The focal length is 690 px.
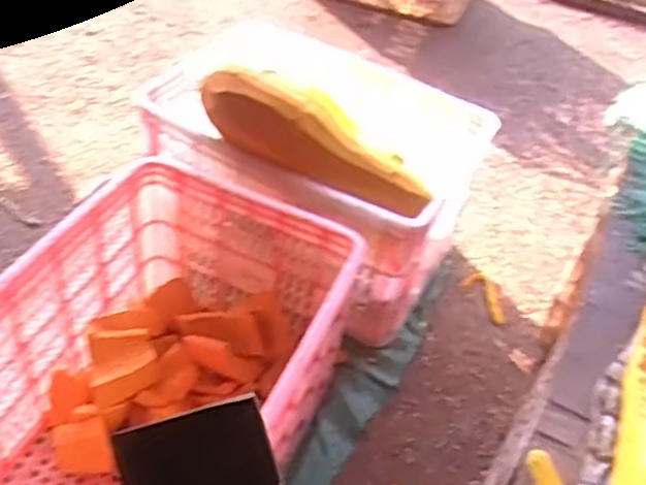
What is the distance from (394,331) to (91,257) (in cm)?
48.1

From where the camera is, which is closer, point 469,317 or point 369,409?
point 369,409

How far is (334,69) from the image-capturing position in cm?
134.0

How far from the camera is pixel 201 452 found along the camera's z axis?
28.1 cm

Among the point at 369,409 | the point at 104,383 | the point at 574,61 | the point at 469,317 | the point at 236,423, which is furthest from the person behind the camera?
the point at 574,61

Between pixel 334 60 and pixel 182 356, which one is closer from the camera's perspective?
pixel 182 356

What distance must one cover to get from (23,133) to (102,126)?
16.2 centimetres

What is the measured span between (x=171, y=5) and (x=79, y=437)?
1.497 meters

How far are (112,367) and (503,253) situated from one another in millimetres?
765

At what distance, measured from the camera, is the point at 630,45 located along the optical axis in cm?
218.8

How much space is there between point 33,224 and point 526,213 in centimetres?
96.9

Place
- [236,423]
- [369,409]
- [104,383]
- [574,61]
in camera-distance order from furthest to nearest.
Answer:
[574,61]
[369,409]
[104,383]
[236,423]

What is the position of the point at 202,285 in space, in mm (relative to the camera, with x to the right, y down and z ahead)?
(-192, 68, 1100)

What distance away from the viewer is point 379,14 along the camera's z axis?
2.057 meters

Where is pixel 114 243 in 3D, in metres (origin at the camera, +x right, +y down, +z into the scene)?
(-0.294, 0.001, 0.971)

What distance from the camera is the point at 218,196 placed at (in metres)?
0.972

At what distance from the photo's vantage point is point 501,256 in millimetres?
1327

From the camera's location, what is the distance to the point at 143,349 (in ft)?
3.122

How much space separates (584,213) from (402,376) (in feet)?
2.101

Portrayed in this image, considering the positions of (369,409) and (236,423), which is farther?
(369,409)

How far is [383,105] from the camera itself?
4.273 feet

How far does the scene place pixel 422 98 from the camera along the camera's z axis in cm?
126.8

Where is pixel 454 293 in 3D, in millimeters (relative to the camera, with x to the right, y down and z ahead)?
(236, 91, 1236)
